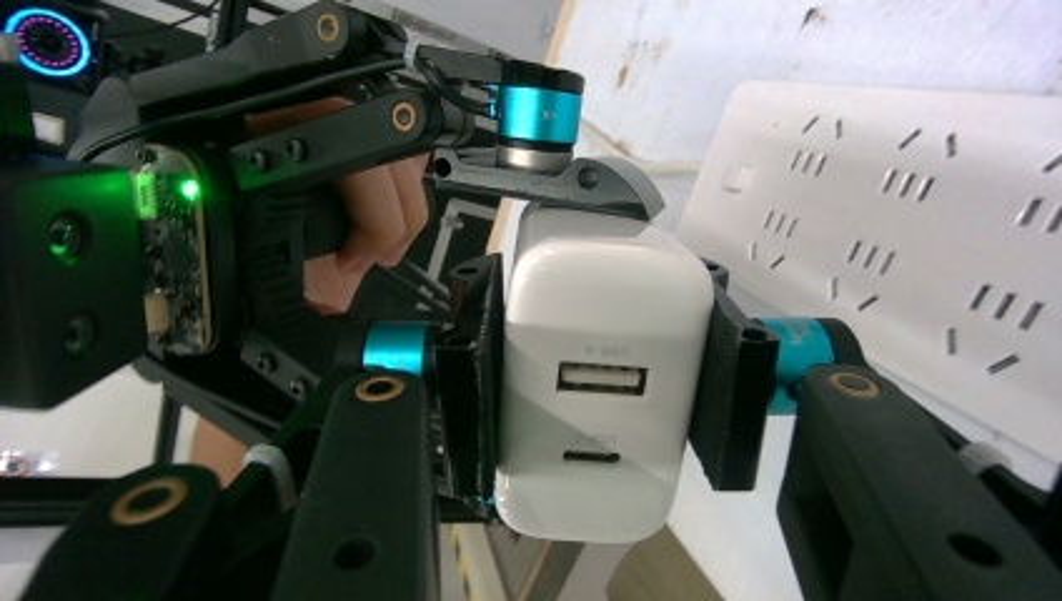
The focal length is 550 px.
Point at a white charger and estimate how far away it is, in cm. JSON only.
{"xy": [609, 299], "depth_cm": 8.1}
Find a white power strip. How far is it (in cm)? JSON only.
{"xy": [875, 206], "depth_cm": 18.4}
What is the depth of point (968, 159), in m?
0.161
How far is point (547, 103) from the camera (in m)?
0.097
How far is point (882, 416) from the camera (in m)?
0.067
